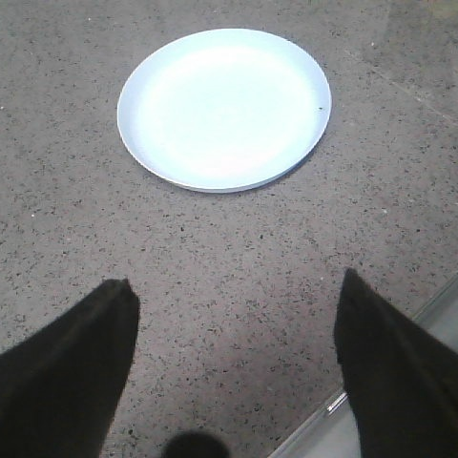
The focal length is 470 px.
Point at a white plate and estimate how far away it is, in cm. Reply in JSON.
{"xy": [224, 180], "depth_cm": 37.4}
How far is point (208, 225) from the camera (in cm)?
36.0
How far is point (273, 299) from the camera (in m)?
0.326
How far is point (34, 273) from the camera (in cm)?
35.0
